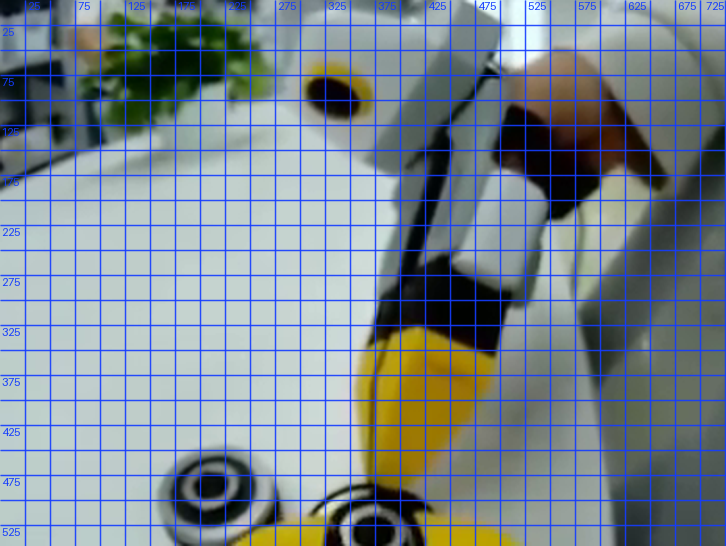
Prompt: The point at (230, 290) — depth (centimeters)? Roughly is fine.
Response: 29

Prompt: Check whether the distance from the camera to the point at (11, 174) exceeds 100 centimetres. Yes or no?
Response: yes

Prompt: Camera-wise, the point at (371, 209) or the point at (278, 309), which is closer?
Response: point at (278, 309)

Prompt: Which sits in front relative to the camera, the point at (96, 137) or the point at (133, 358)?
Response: point at (133, 358)

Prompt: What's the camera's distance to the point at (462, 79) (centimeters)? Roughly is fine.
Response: 14

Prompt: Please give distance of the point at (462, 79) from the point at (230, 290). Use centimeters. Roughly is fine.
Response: 21

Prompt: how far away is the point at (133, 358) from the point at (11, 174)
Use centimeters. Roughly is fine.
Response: 231

